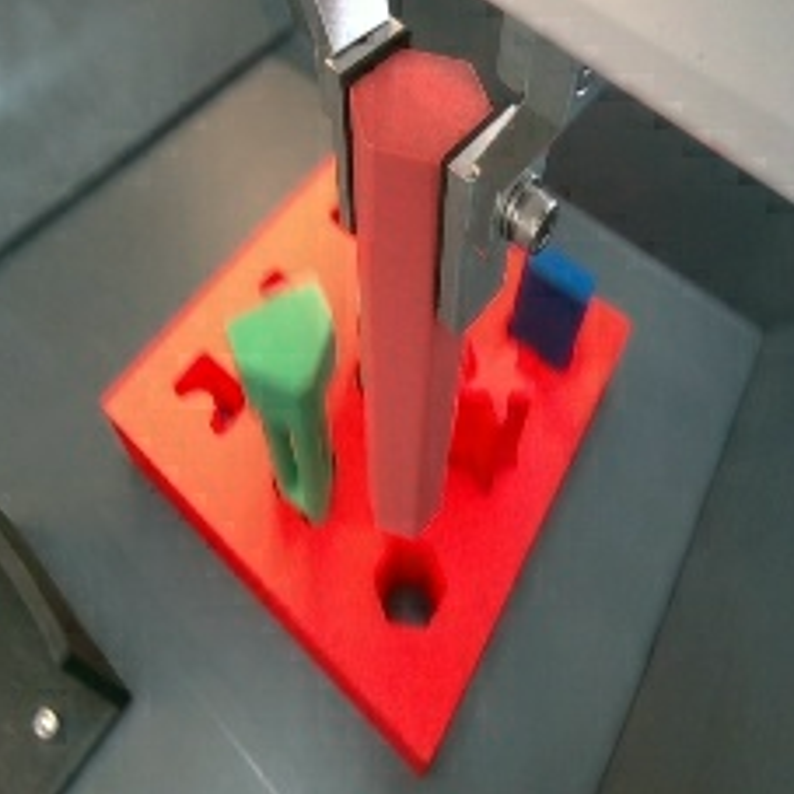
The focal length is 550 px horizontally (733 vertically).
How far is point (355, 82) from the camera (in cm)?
12.8
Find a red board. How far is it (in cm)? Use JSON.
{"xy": [180, 414], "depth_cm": 31.0}
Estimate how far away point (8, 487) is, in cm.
34.1
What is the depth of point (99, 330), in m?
0.398
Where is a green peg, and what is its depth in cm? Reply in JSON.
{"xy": [285, 351], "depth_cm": 20.6}
